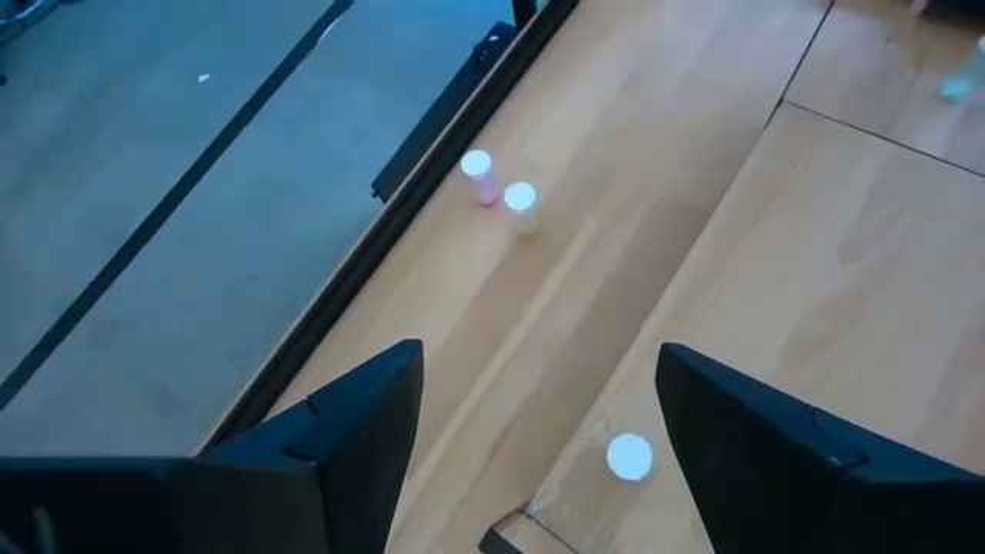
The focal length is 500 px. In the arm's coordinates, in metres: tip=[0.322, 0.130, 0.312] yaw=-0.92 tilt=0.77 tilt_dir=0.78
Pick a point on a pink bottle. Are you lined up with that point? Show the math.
Pink bottle: at (480, 174)
Going straight down, the gripper lands at: (562, 458)
Offset right in the picture ≈ -0.057 m
Offset up in the picture ≈ 0.235 m
Picture right, in the arm's axes = (cos(yaw), sin(yaw)) = (cos(-0.92), sin(-0.92)) = (0.606, -0.796)
Picture up, in the arm's axes = (-sin(yaw), cos(yaw)) = (0.796, 0.606)
Move = offset right × picture right + offset up × picture up = -0.057 × (0.606, -0.796) + 0.235 × (0.796, 0.606) = (0.153, 0.188) m
New position = tip + move = (0.322, 0.130) + (0.153, 0.188) = (0.475, 0.318) m
Length of the move = √(0.153² + 0.188²) = 0.242 m
Lined up (within 0.02 m)? 0.242 ≥ 0.02, so no
